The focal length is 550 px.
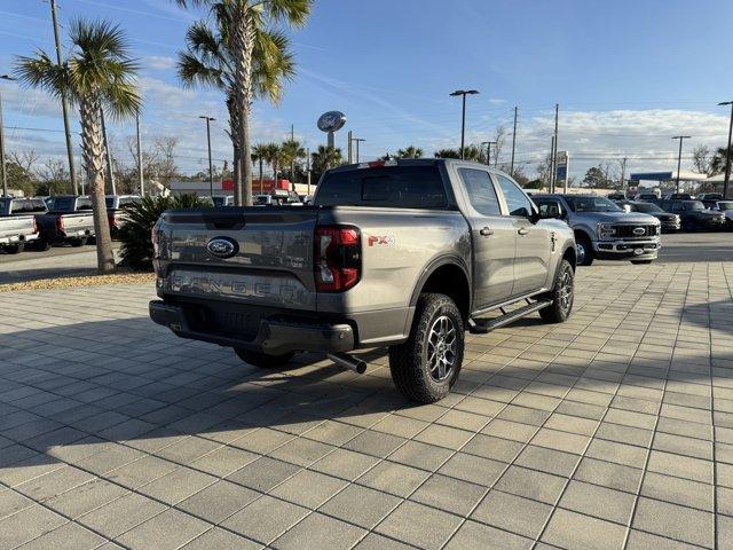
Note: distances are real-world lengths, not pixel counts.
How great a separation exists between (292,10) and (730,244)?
711 inches

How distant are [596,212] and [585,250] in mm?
1015

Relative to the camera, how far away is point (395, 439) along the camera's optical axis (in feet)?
12.1

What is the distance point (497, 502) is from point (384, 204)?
295cm

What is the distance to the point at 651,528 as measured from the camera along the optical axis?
2.67 metres

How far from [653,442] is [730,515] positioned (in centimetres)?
85

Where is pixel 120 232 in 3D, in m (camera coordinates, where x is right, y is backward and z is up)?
(-5.67, -12.77, 0.99)

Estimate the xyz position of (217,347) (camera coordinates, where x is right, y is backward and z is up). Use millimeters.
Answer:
(-1652, -6121, -804)

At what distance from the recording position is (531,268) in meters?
5.97

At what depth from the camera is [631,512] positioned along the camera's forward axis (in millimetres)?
2812

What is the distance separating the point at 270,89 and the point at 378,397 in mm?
14756

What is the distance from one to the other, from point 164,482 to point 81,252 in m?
18.7

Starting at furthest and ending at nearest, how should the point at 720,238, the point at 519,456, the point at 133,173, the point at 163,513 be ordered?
the point at 133,173, the point at 720,238, the point at 519,456, the point at 163,513

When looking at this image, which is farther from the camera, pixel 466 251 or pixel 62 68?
pixel 62 68

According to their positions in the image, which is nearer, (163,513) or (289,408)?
(163,513)

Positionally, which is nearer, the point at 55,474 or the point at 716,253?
the point at 55,474

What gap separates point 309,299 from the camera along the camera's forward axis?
342cm

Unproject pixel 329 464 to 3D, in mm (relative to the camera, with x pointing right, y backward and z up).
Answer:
(-226, -3365, -1152)

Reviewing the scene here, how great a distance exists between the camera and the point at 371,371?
5195 mm

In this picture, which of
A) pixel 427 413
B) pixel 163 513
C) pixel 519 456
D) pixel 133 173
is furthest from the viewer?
pixel 133 173

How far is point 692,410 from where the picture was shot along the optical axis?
13.7 ft

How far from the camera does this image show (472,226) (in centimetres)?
466

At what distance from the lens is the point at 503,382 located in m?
4.85
